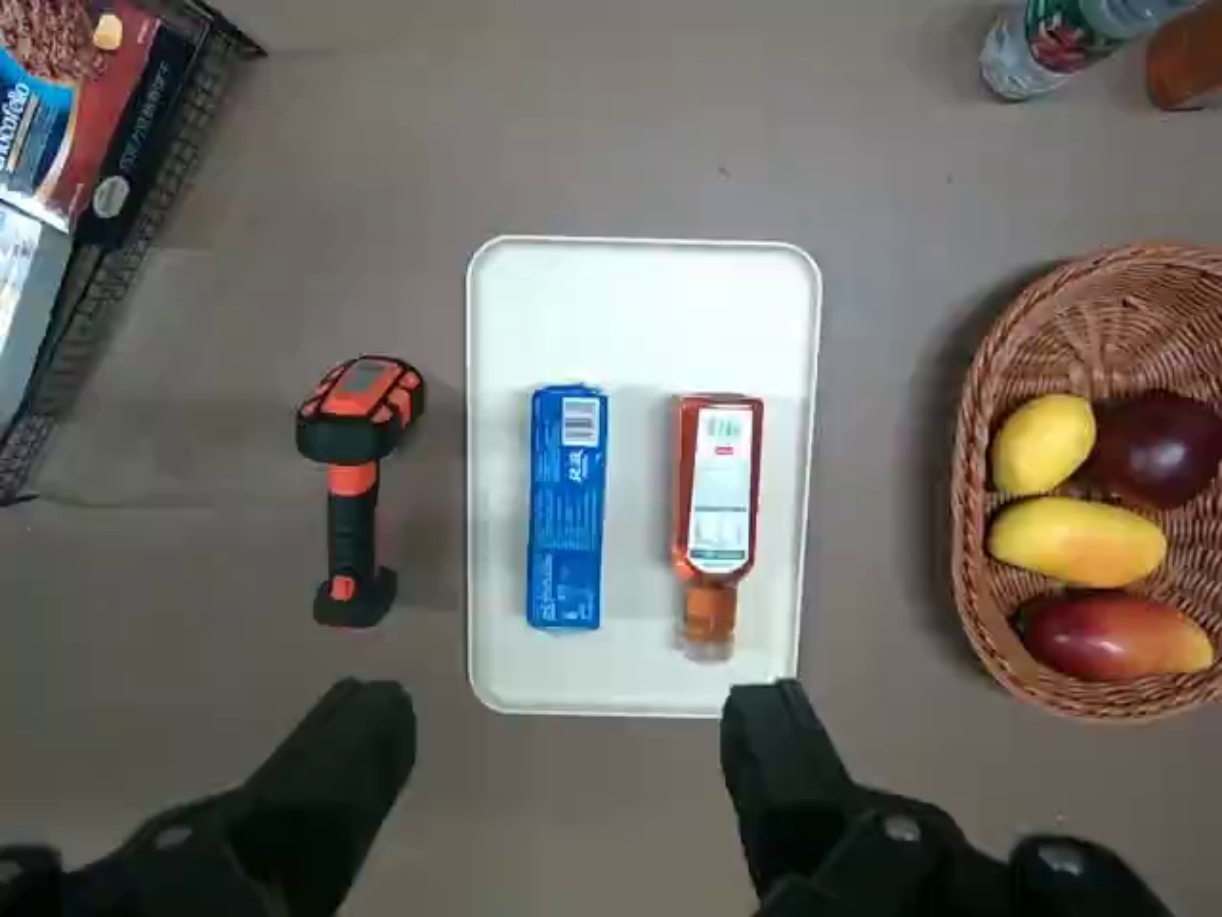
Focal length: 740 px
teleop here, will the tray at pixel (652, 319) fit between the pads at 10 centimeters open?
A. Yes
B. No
B. No
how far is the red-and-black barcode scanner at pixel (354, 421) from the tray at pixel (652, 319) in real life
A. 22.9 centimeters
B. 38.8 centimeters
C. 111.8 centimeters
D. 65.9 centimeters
A. 22.9 centimeters
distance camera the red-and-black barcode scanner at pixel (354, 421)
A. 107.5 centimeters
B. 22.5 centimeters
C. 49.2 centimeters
C. 49.2 centimeters
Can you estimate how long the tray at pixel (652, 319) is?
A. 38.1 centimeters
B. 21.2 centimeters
A. 38.1 centimeters
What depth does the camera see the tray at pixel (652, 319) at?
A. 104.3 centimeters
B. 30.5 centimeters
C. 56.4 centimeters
C. 56.4 centimeters
